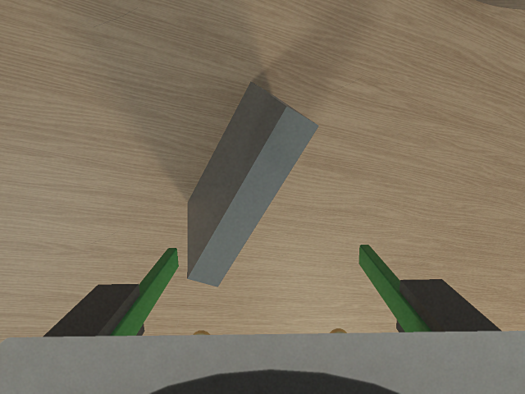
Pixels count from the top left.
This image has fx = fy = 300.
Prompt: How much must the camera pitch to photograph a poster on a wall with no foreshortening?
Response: 60 deg

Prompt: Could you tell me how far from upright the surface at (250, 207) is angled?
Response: 90 deg

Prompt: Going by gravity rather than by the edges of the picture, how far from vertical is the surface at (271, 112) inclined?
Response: 0 deg

